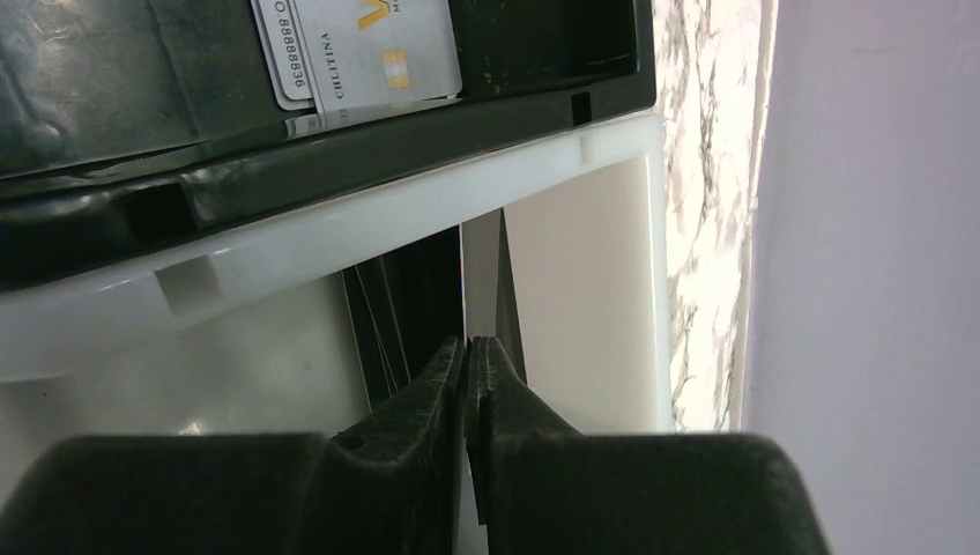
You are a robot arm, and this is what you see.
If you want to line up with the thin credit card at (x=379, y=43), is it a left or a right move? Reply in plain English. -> Looks like left.
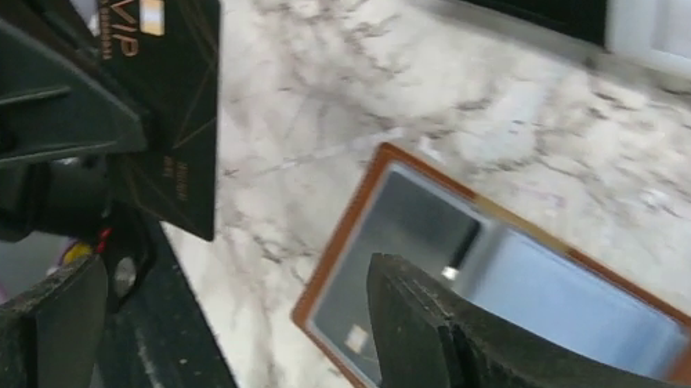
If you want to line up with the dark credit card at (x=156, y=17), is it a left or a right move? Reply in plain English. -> Looks like left.
